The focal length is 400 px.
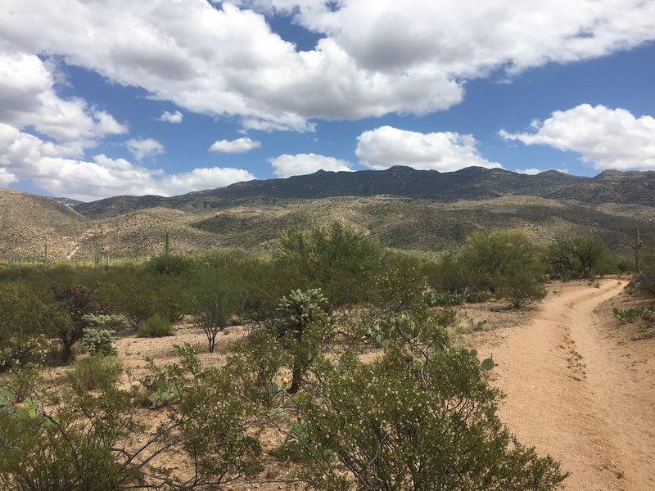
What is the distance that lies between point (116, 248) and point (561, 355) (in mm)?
80056

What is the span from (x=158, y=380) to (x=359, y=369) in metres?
3.94

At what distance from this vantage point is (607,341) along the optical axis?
16219 mm

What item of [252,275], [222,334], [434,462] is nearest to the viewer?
[434,462]

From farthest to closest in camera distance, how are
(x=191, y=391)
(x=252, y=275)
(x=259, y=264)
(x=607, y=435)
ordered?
(x=259, y=264) → (x=252, y=275) → (x=607, y=435) → (x=191, y=391)

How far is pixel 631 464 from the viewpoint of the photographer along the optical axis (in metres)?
7.24

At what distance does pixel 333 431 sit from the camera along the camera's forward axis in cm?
368

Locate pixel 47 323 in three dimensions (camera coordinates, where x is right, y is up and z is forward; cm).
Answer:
(-849, -237, 1197)

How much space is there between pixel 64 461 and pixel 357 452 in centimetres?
293

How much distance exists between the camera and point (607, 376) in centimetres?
1216

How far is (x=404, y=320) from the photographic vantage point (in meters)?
8.79

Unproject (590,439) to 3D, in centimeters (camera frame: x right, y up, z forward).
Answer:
(534, -393, 802)

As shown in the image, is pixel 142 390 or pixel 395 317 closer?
pixel 395 317

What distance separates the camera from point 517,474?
12.0 ft

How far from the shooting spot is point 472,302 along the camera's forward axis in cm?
2672

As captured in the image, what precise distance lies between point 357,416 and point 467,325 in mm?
15209

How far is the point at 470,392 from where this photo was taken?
458cm

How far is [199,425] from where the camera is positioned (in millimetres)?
4742

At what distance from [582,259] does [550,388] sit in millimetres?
36661

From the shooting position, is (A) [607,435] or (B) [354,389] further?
(A) [607,435]

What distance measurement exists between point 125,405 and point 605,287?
37.9 metres

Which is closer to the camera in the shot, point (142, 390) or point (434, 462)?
point (434, 462)

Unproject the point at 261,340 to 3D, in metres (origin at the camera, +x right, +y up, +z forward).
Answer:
(-1.07, -1.55, 6.41)
